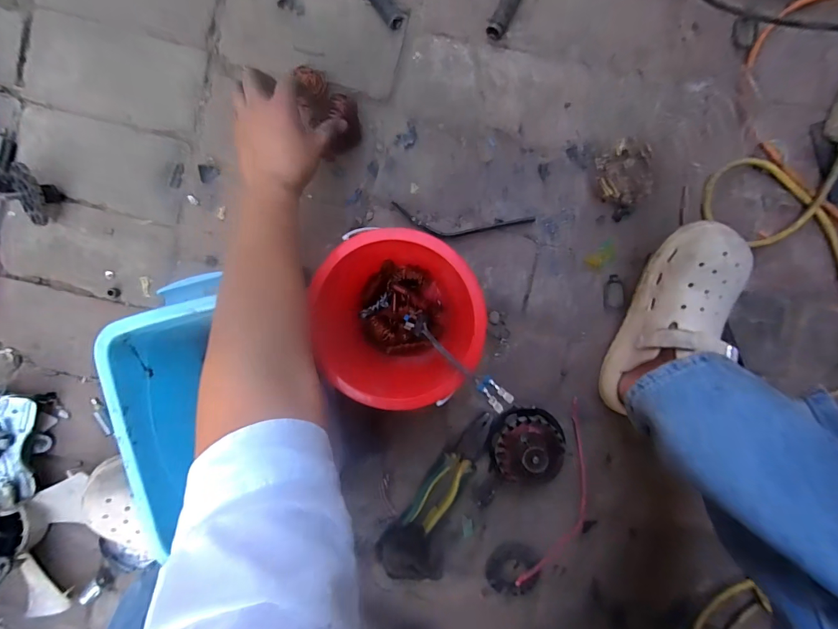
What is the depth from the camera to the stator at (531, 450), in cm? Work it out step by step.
Opposite edges: (486, 443), (565, 443)
Actual size across the line of sight ≈ 10.6 cm
Apparent size = 565 - 486 = 79 px
Focal length ≈ 390 px
Distance from the camera = focal length * actual size / apparent size = 390 * 10.6 / 79 = 52.3 cm
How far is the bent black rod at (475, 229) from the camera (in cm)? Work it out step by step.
Opposite edges: (392, 206), (535, 221)
Actual size across the line of sight ≈ 19.2 cm
Apparent size = sqrt((535 - 392)^2 + (221 - 206)^2) = 144 px
Distance from the camera = focal length * actual size / apparent size = 390 * 19.2 / 144 = 52.0 cm
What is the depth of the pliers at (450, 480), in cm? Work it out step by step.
Opposite edges: (490, 413), (417, 523)
Actual size across the line of sight ≈ 18.3 cm
Apparent size = sqrt((490 - 417)^2 + (523 - 413)^2) = 132 px
Distance from the camera = focal length * actual size / apparent size = 390 * 18.3 / 132 = 54.1 cm
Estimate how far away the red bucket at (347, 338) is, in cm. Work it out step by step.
Opposite edges: (397, 227), (397, 411)
Actual size across the line of sight ≈ 21.9 cm
Apparent size = 411 - 227 = 184 px
Distance from the camera = focal length * actual size / apparent size = 390 * 21.9 / 184 = 46.4 cm
